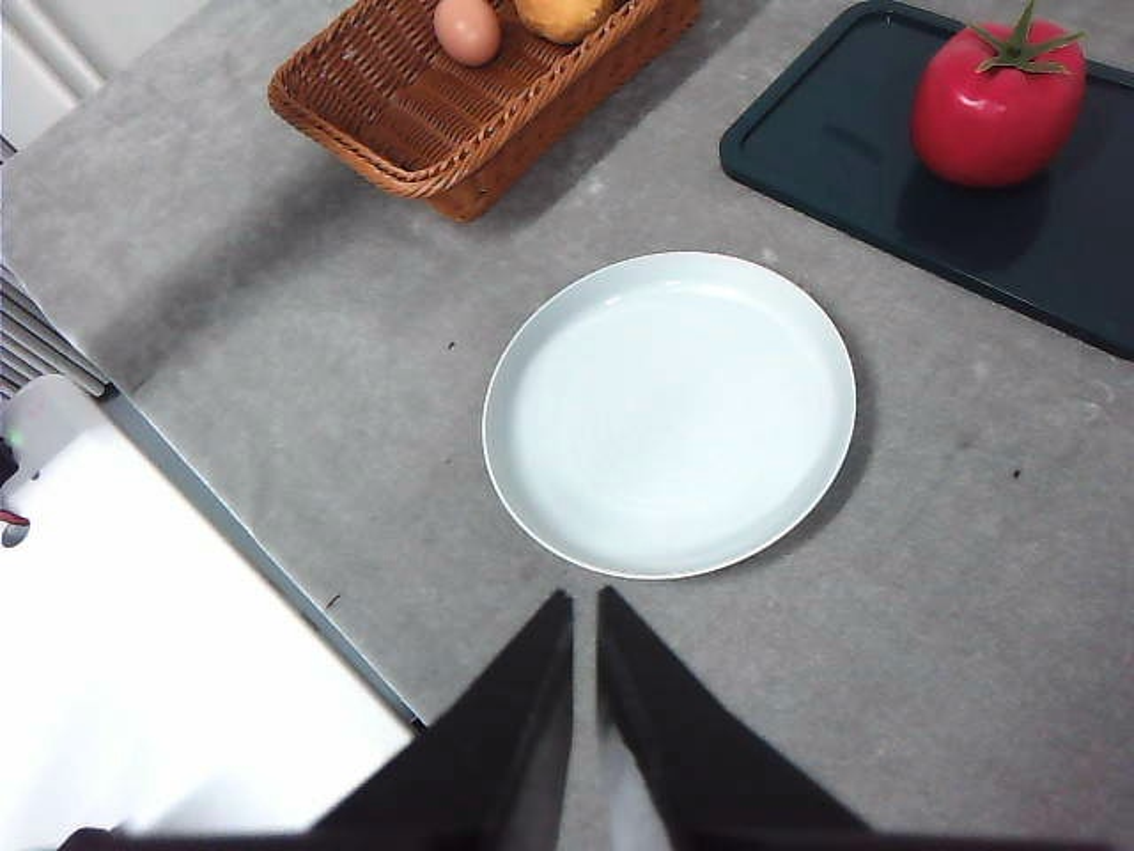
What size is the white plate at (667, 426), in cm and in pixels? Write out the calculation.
True span ≈ 18.3 cm
Opposite edges: (484, 414), (853, 414)
Span in pixels = 853 - 484 = 369 px
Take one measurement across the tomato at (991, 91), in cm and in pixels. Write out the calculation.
True span ≈ 7.3 cm
Opposite edges: (937, 54), (1063, 142)
Span in pixels = √((1063 - 937)² + (142 - 54)²) = 154 px
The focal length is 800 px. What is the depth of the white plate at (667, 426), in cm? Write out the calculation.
Distance from the camera = focal length × true span / span in pixels = 800 × 18.3 / 369 = 39.7 cm
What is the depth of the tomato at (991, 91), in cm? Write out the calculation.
Distance from the camera = focal length × true span / span in pixels = 800 × 7.3 / 154 = 37.9 cm
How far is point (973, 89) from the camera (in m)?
0.377
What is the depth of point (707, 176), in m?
0.483
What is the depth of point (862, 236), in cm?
43.2
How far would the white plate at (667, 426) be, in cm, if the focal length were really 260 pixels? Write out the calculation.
Distance from the camera = focal length × true span / span in pixels = 260 × 18.3 / 369 = 12.9 cm
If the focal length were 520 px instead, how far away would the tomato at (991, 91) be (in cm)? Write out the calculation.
Distance from the camera = focal length × true span / span in pixels = 520 × 7.3 / 154 = 24.6 cm
